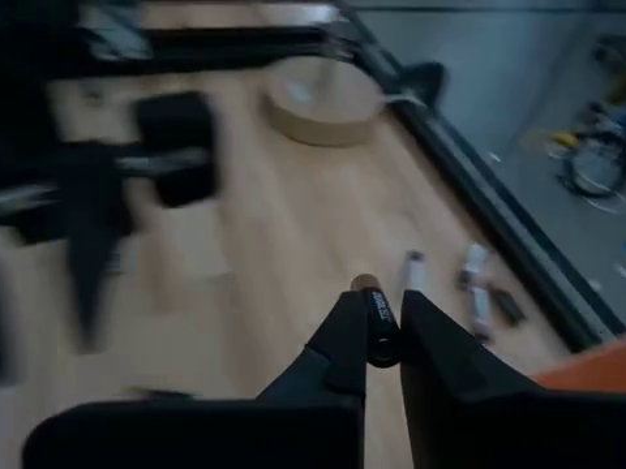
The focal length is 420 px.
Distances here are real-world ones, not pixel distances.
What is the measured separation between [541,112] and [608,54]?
3.505 ft

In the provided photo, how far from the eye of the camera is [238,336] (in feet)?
1.063

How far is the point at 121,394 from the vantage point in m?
0.287

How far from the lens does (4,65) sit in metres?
0.170

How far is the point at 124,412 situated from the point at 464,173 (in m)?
0.465

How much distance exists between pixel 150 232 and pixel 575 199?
1.948 m

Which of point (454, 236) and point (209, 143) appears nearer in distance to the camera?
point (209, 143)

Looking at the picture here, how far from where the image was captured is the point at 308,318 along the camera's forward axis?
341 mm

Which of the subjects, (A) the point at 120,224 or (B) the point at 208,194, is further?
(B) the point at 208,194

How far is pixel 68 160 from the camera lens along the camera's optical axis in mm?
182

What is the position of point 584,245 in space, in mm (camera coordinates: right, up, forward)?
(1088, -45, 1645)

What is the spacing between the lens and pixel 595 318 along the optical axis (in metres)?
0.356

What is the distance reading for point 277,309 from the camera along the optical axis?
34.3 cm

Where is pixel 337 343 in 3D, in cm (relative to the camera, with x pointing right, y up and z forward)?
(0.4, -1.9, 7.5)

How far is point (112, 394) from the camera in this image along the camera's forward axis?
287 millimetres

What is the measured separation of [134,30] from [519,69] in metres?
2.623

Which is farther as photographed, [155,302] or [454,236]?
[454,236]

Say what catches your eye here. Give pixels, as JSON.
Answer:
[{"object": "small dark battery", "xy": [376, 319]}]
